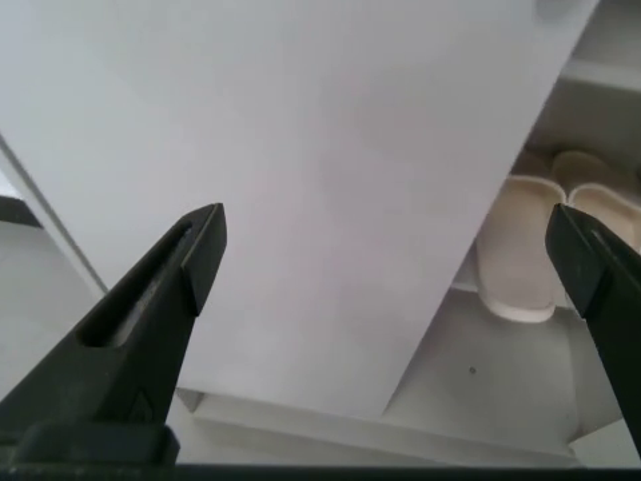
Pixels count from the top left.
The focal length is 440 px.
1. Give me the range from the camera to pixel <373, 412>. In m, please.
0.557 m from the camera.
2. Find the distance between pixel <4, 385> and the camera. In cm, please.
That's 73.9 cm.
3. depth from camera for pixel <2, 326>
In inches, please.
Approximately 31.6 in.
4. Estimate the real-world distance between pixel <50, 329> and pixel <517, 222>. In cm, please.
Somewhere around 78.2 cm.
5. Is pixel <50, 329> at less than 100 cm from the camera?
Yes.
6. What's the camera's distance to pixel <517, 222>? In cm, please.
Approximately 44.9 cm.
